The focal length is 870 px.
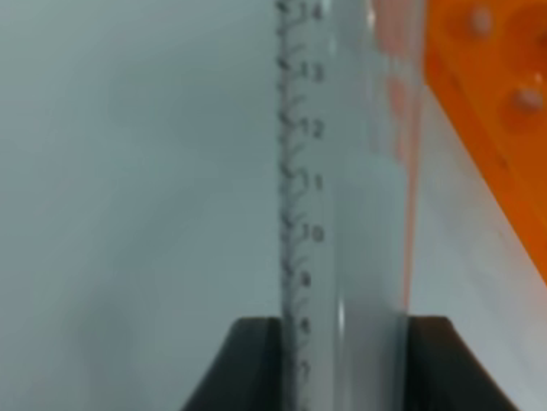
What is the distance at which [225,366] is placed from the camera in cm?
9.8

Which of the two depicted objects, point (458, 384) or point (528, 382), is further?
point (528, 382)

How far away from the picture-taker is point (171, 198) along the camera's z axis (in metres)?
0.345

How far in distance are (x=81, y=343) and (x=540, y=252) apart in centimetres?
17.4

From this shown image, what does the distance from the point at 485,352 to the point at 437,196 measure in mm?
60

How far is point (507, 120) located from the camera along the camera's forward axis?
273mm

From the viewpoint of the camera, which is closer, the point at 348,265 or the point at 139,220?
the point at 348,265

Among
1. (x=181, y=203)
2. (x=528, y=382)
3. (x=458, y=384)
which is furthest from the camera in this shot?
(x=181, y=203)

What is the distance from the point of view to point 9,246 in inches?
13.82

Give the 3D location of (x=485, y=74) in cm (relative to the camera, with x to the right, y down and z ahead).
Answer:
(6.8, -4.2, 27.4)

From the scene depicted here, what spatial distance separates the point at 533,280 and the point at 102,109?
18.2 centimetres

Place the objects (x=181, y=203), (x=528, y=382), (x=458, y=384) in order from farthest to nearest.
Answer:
1. (x=181, y=203)
2. (x=528, y=382)
3. (x=458, y=384)

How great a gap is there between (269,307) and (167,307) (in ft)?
0.129

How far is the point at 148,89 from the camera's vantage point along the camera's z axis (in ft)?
1.166

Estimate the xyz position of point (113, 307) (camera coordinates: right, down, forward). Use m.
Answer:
(-0.061, 0.039, 0.339)

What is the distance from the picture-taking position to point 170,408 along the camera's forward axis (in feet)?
1.073

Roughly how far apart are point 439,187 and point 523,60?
0.221ft

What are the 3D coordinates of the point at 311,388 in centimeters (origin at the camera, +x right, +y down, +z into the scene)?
(0.5, 2.2, 10.6)

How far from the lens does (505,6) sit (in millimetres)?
280

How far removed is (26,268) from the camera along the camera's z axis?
0.348m

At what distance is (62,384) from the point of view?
0.335 meters

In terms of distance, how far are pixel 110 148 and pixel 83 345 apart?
7.7 cm

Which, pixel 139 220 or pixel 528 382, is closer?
pixel 528 382
